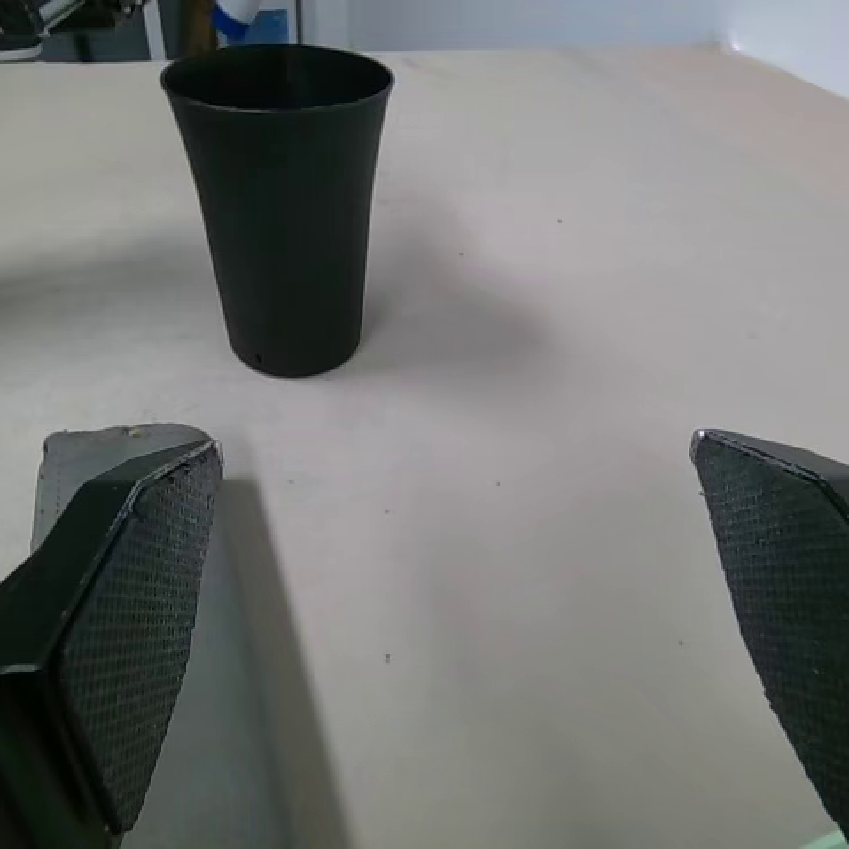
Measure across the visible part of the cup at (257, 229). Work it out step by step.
Real size: about 13.1 cm
Edges: (240, 359), (282, 44)
Apparent size = sqrt((282 - 240)^2 + (359 - 44)^2) = 318 px
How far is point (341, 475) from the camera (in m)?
0.27
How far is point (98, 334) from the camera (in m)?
0.33
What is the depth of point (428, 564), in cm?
23.8
